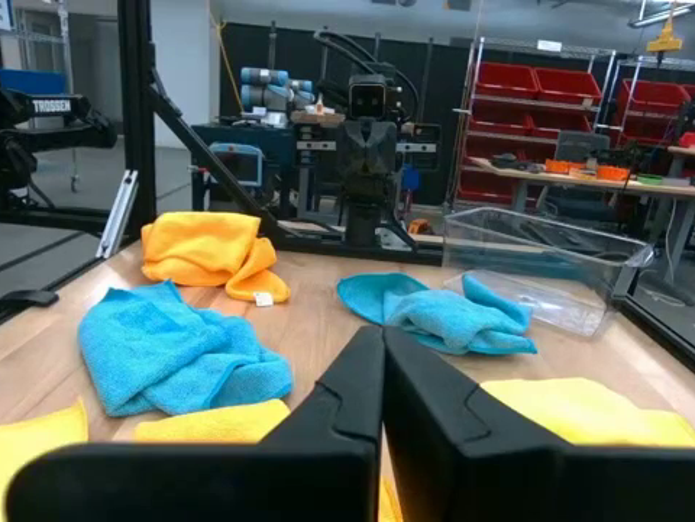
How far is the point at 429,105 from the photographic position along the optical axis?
12.760 feet

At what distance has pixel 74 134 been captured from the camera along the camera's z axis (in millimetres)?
855

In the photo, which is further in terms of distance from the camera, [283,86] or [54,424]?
[283,86]

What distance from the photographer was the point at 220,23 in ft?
12.204

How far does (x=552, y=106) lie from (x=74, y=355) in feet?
12.912

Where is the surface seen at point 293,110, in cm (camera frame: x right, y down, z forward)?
(-30.5, -83.8, 263.8)

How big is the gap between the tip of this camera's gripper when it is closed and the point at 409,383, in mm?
30

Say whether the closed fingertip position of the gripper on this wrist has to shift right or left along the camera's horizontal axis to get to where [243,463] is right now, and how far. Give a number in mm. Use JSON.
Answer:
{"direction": "left", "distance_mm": 16}

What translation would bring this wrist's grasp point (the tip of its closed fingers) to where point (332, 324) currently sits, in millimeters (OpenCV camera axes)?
(-26, 52, 420)

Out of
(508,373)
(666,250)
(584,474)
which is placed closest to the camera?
(584,474)

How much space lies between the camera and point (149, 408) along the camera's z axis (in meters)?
0.357

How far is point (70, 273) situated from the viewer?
588 mm

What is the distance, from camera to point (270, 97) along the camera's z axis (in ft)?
8.237

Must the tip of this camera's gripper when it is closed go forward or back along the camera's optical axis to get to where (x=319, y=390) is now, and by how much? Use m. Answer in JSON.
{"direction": "back", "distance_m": 0.036}

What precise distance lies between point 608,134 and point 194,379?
428.8cm

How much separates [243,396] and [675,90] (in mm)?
4492

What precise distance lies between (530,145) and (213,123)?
95.71 inches

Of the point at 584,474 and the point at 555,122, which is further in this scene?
the point at 555,122

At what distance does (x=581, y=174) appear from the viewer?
2774mm

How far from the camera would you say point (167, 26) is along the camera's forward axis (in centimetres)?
424.2

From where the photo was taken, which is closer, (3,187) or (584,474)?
(584,474)

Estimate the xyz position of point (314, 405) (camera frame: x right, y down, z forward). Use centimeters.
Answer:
(-0.5, 2.1, 6.8)

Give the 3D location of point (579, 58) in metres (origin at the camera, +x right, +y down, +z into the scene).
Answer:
(1.911, -1.662, 3.899)

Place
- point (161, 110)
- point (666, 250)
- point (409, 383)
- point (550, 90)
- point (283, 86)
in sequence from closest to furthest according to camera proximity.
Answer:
point (409, 383) < point (161, 110) < point (283, 86) < point (666, 250) < point (550, 90)

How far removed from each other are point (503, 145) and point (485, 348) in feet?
11.671

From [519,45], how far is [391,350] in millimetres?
4287

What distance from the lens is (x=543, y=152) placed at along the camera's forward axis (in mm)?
3679
